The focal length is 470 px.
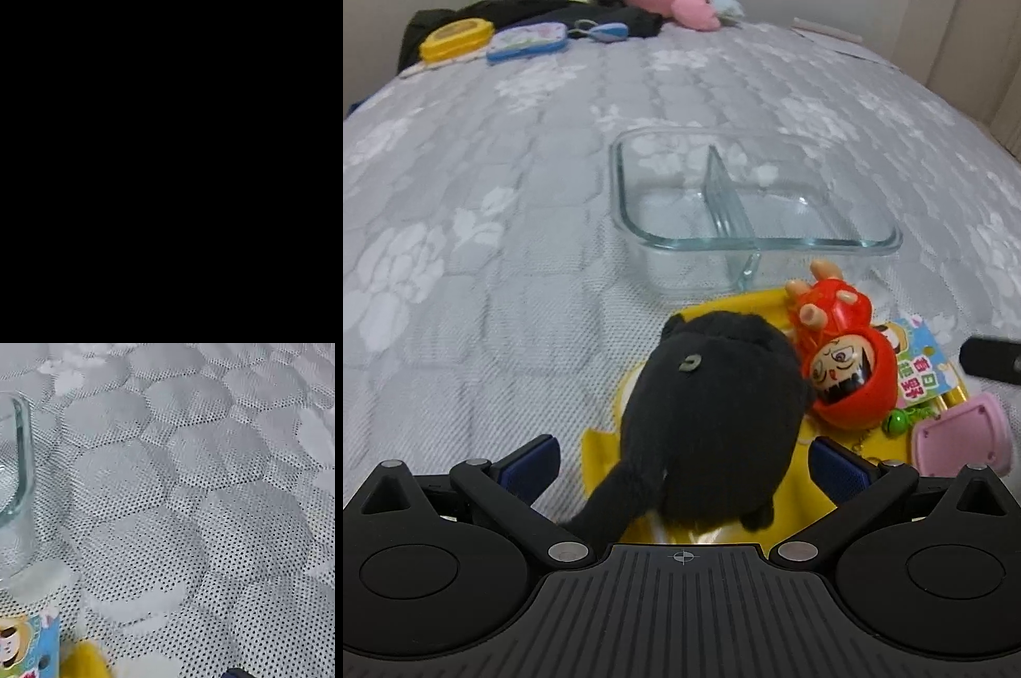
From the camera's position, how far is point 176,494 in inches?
11.91

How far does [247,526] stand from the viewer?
0.28m

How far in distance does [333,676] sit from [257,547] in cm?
8.7

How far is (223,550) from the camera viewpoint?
26.9cm

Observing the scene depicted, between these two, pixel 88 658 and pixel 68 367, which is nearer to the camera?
pixel 88 658

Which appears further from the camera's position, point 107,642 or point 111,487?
point 111,487

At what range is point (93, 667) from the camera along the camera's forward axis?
0.681 feet

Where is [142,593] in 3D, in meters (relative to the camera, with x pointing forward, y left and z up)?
(0.251, 0.013, -0.044)

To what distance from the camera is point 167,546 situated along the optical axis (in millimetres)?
272

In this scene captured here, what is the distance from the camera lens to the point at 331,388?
1.250ft

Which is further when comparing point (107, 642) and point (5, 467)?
point (5, 467)

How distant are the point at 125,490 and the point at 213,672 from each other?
0.14 meters

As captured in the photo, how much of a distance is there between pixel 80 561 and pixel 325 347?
330mm

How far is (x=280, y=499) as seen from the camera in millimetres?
295

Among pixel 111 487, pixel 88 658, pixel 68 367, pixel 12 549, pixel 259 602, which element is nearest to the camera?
pixel 88 658

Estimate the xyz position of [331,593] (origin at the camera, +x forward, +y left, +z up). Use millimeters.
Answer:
(247, -92, -42)

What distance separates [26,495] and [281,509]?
0.15 meters

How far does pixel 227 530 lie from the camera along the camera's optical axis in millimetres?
278

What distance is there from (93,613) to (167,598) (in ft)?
0.13

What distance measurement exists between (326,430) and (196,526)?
0.458 feet

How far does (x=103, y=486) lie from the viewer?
31.2 cm

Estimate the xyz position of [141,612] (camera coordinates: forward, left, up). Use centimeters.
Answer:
(24.5, 1.3, -5.3)

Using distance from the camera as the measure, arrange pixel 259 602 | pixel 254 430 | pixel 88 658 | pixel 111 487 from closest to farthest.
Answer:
pixel 88 658 → pixel 259 602 → pixel 111 487 → pixel 254 430
